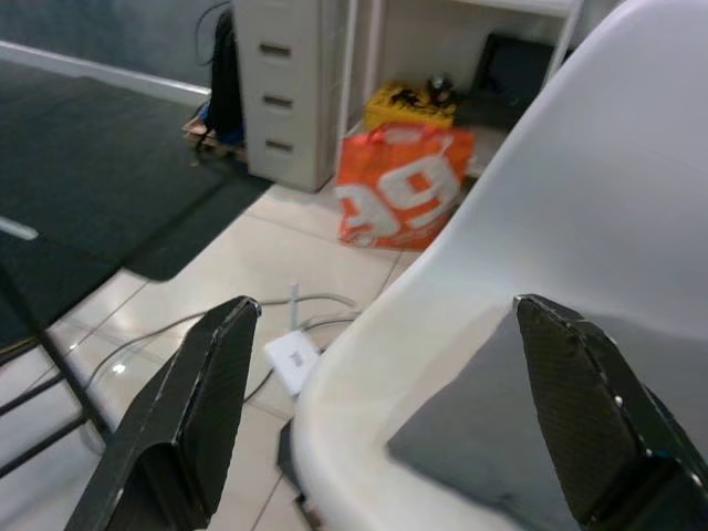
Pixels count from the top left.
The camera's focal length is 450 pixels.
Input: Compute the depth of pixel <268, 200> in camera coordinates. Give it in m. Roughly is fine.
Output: ~1.30 m.
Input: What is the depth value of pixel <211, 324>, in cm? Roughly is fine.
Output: ~9 cm.
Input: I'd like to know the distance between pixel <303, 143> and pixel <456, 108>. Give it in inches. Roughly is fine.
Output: ~17 in.
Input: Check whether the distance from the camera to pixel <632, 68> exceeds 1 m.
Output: No.
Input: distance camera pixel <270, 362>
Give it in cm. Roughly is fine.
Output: ~94 cm.
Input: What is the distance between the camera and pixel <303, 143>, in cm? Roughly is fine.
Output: ~125 cm.
